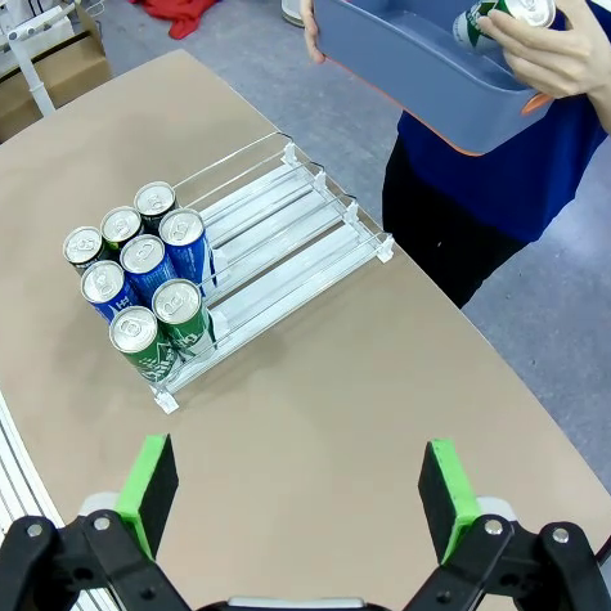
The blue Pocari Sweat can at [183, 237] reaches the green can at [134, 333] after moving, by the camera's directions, 39 millimetres left, 106 millimetres down and 48 millimetres back.
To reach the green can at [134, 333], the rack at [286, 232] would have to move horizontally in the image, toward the left.
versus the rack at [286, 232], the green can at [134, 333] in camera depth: closer
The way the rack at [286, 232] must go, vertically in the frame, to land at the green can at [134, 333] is down.
